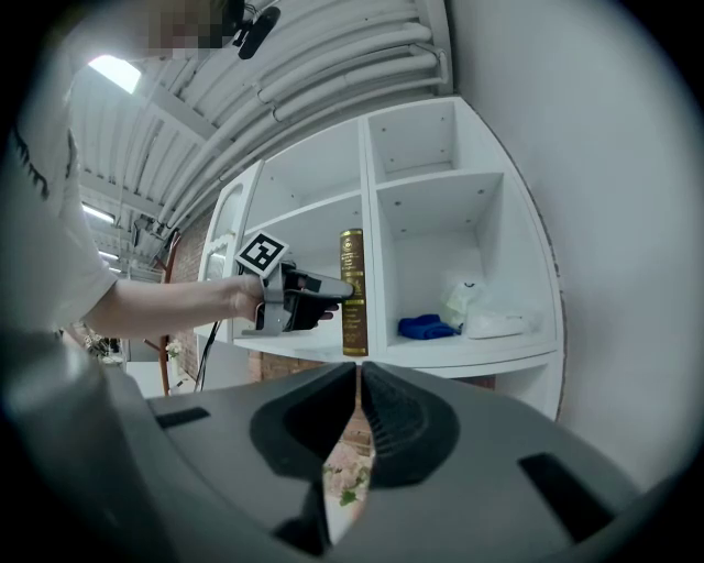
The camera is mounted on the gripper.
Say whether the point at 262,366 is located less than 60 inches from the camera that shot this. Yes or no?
yes
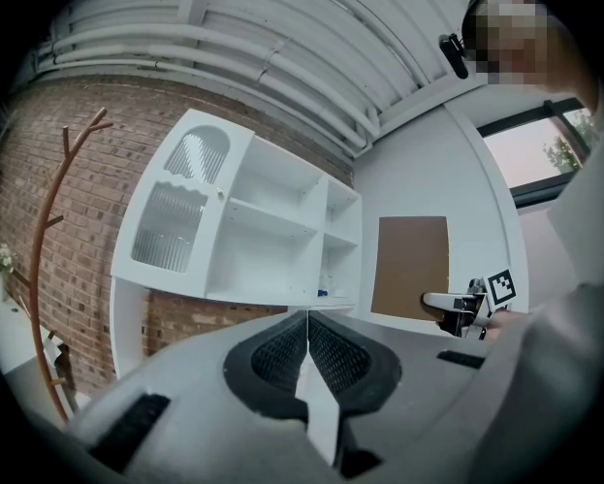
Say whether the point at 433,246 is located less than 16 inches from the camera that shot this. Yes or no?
yes
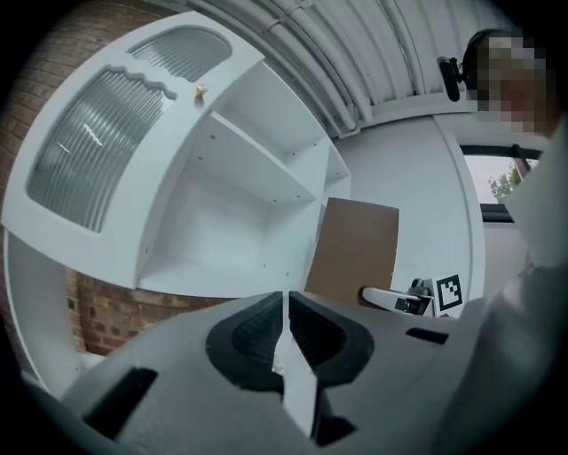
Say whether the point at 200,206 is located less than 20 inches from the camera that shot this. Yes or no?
yes
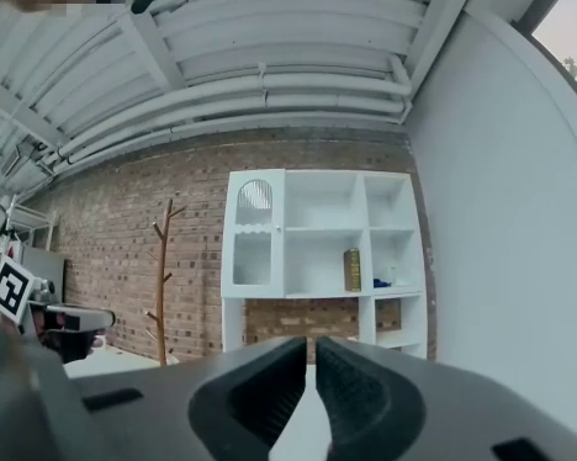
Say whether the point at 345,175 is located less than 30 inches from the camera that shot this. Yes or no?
no
